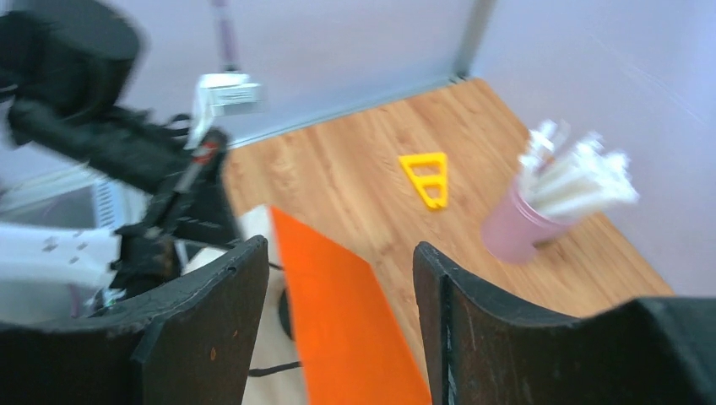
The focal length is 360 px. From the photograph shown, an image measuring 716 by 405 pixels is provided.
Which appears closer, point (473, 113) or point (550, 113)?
point (550, 113)

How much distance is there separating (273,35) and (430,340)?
0.660 m

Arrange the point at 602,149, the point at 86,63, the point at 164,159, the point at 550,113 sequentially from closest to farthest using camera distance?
the point at 86,63 < the point at 164,159 < the point at 602,149 < the point at 550,113

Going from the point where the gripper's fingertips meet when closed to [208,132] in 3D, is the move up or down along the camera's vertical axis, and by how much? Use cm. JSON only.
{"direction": "up", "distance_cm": 7.4}

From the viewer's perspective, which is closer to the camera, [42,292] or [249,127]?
[42,292]

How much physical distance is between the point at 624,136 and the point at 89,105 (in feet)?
2.446

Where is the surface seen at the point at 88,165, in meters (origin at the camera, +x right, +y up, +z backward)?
(-0.204, 0.027, -0.275)

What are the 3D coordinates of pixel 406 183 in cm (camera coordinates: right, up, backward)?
(10.2, 3.3, -71.1)

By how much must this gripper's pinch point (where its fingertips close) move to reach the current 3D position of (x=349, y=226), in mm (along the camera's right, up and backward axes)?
(-3, -29, -506)

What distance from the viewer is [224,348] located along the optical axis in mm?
100

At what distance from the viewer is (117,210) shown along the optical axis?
0.656 meters

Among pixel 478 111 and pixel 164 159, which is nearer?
pixel 164 159

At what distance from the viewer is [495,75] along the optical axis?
0.850 meters

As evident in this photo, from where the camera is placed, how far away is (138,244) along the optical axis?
46.2 cm

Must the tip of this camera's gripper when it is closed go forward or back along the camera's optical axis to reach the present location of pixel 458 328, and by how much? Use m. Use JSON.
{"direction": "back", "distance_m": 0.069}

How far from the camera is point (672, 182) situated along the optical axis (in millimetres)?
570

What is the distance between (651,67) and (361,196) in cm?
50.2

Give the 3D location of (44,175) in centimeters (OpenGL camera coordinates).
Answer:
(-58.7, 4.8, -67.9)

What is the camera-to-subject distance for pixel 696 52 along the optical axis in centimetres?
49.4

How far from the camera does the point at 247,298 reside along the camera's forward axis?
0.121 meters

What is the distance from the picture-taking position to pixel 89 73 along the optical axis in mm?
228

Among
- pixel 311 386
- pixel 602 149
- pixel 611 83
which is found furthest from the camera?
pixel 602 149

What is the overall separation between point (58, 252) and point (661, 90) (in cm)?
84.5

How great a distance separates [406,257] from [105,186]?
1.899 ft

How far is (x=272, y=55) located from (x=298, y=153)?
192mm

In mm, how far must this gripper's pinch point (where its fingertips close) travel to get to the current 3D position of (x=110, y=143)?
224

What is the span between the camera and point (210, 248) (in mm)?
359
